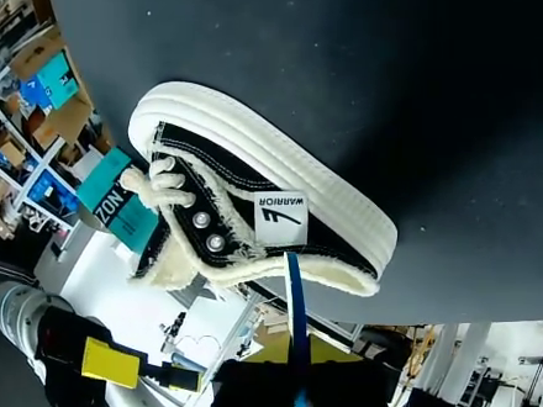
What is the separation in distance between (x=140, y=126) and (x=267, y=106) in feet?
0.338

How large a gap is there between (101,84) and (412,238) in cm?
42.4

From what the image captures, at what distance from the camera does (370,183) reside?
0.161 meters

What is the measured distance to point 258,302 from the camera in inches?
54.78

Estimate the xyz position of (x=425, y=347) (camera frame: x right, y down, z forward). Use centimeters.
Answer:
(170.5, 157.3, 219.6)

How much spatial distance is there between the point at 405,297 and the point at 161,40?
0.360m

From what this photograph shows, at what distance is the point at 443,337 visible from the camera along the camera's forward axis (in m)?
1.405

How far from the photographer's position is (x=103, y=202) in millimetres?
459

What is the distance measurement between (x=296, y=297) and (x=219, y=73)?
149mm

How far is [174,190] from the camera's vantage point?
160 mm

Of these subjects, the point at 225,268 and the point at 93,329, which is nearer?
the point at 225,268

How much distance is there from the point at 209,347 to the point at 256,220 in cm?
305.1

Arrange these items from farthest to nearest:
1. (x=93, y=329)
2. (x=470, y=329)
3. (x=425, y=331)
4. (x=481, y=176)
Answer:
(x=425, y=331) → (x=470, y=329) → (x=93, y=329) → (x=481, y=176)

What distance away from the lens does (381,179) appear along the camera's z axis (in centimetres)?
15.2

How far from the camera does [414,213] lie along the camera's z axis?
0.512 ft

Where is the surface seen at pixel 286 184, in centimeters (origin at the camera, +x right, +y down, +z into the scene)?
(0.9, -1.2, 16.0)

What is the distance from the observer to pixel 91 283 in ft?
9.031

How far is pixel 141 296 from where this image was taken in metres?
2.882

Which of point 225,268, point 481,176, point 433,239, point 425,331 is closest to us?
point 481,176

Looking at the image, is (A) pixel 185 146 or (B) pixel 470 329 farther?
(B) pixel 470 329

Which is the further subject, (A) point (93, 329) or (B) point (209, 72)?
(A) point (93, 329)

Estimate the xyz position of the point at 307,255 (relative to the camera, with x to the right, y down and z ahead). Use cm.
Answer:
(2.2, 3.2, 15.6)

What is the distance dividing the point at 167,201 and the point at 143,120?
0.074 m
